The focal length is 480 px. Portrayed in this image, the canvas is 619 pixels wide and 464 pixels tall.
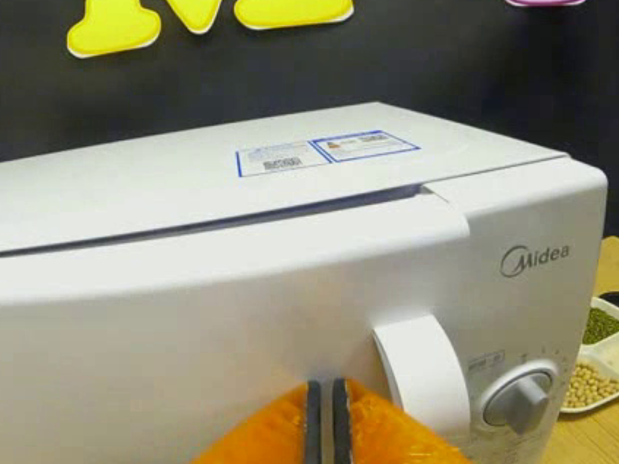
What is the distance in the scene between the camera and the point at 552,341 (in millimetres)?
164

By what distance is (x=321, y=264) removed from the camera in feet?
0.41

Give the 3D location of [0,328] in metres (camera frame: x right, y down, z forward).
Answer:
(-0.092, 0.035, 0.116)

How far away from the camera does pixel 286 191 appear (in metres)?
0.15

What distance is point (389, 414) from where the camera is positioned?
12.0 cm

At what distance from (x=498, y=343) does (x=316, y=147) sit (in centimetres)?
12.6

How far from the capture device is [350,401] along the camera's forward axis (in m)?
0.13

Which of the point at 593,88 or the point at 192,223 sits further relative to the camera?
the point at 593,88

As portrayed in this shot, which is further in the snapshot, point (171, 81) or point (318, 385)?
point (171, 81)

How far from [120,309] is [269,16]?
1.578ft

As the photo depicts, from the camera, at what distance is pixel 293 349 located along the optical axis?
135mm

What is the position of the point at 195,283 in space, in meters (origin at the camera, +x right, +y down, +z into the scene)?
(-0.030, 0.016, 0.120)

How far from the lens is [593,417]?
28.2 cm

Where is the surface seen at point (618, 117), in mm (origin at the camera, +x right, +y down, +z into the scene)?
(475, -188, 585)

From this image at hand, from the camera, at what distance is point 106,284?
117mm

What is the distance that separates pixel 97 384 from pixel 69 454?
0.05 metres

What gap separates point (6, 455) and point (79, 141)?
42.0 centimetres

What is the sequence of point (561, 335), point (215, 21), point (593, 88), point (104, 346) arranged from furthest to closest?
1. point (593, 88)
2. point (215, 21)
3. point (561, 335)
4. point (104, 346)

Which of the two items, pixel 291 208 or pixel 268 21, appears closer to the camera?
pixel 291 208

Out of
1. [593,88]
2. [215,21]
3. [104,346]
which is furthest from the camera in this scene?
[593,88]

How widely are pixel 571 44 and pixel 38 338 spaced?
0.73m

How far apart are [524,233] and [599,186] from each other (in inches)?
1.38

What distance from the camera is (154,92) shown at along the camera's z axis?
48.3 cm
